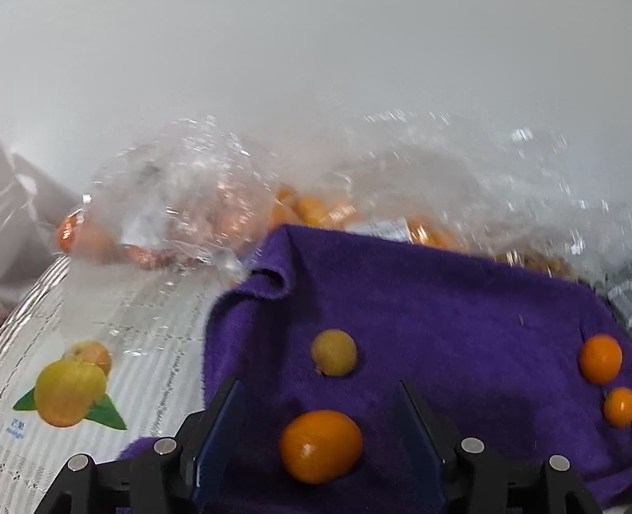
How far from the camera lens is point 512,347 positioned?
0.662 feet

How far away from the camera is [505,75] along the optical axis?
0.28 m

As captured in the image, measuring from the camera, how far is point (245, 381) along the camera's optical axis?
0.13m

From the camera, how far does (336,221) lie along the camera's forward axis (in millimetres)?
260

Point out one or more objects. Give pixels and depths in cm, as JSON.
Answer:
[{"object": "purple towel", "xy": [452, 317], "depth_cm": 22.4}, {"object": "small orange", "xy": [321, 446], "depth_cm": 10.6}, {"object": "yellow-brown round fruit", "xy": [335, 351], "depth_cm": 16.1}]

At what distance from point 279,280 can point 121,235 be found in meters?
0.15

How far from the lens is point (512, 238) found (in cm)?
26.4

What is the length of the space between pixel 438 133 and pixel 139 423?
1.129 ft

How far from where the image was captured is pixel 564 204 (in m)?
0.26

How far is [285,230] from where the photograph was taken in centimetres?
23.6

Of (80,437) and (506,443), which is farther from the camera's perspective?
(506,443)

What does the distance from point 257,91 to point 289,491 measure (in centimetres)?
34.8

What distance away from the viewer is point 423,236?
266 millimetres

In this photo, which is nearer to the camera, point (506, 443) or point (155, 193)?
point (506, 443)

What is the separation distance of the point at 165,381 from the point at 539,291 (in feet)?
1.03

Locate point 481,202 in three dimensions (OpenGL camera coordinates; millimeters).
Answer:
(165, 60, -283)

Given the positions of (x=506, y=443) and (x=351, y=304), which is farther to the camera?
(x=351, y=304)

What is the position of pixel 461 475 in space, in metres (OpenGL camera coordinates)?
(0.038, -0.055, -0.060)
